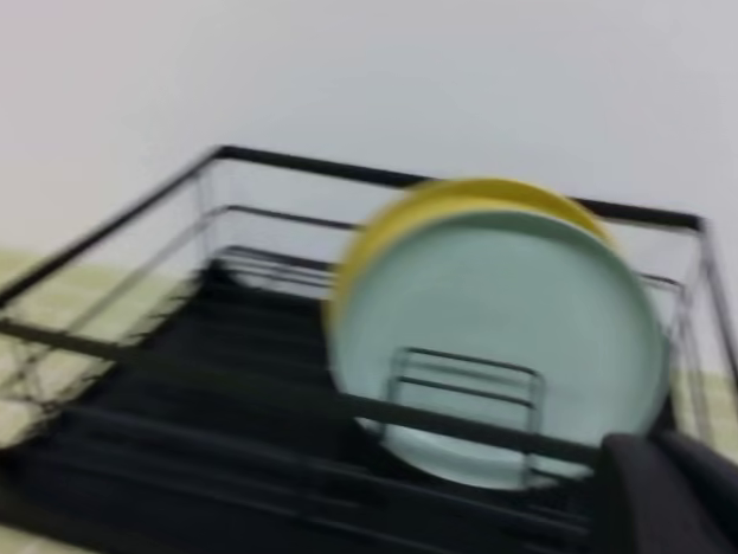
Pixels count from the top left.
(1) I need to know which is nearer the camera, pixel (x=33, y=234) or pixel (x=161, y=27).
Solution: pixel (x=161, y=27)
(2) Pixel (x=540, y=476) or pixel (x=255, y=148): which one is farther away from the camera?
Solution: pixel (x=255, y=148)
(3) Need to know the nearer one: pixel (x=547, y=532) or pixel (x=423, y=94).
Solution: pixel (x=547, y=532)
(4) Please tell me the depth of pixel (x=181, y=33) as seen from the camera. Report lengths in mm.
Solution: 602 millimetres
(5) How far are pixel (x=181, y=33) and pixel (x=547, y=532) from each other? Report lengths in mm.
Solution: 471 millimetres
